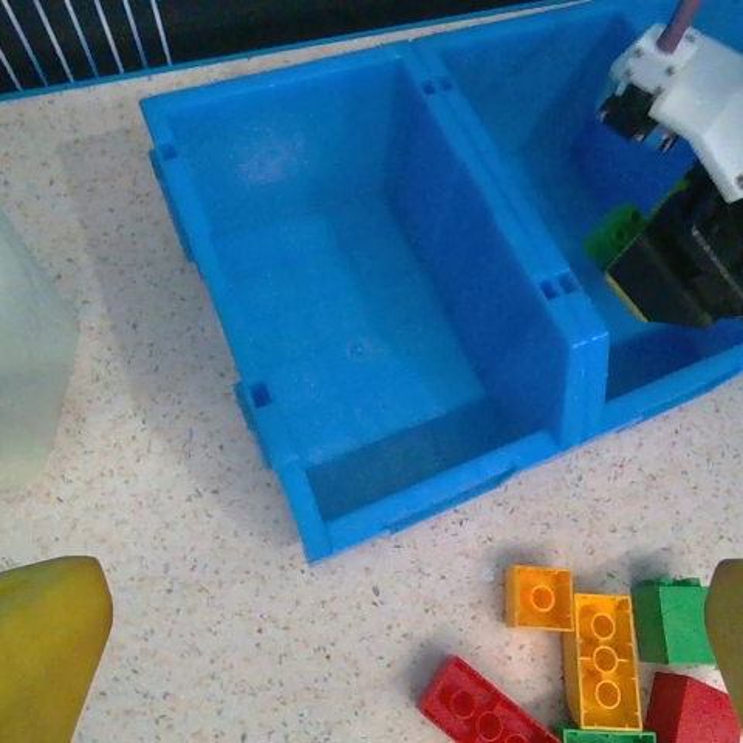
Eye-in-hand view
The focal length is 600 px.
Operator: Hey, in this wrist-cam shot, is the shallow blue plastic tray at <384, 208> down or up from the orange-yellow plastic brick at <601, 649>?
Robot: Up.
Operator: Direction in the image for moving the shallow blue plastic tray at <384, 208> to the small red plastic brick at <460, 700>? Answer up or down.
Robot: Down.
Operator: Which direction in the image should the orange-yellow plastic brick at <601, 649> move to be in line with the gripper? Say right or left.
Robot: Left.
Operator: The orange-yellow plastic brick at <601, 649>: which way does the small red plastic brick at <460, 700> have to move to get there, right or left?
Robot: Right.
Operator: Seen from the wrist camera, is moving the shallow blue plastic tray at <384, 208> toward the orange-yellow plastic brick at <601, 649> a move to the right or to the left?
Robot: Right.
